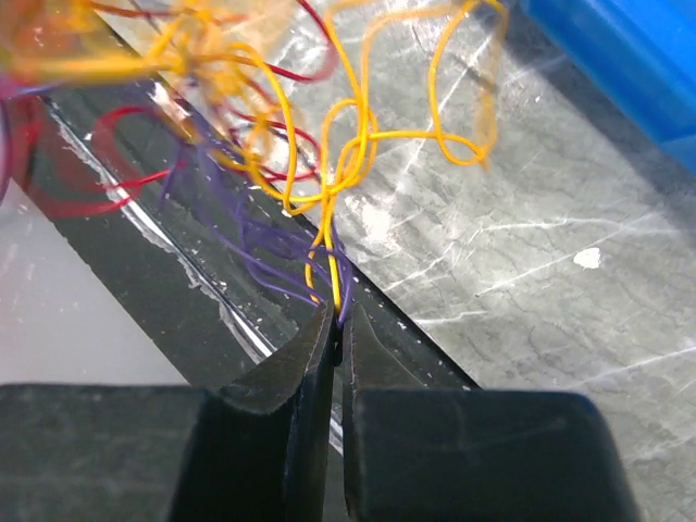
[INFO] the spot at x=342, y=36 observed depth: 20.1cm
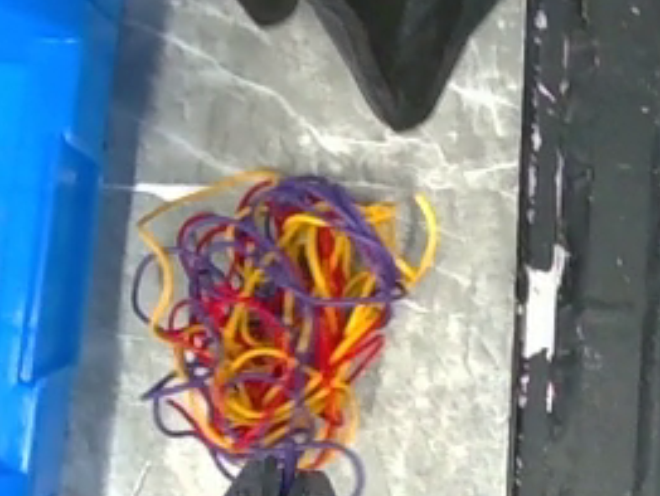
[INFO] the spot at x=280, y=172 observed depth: 33.9cm
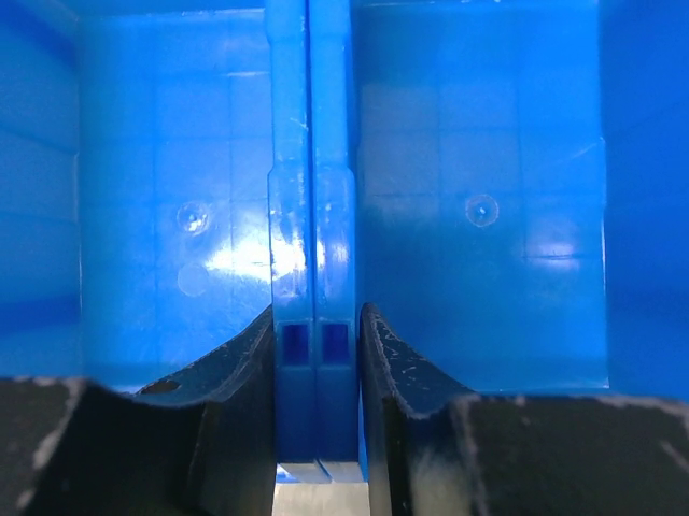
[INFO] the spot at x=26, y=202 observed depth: 19.4cm
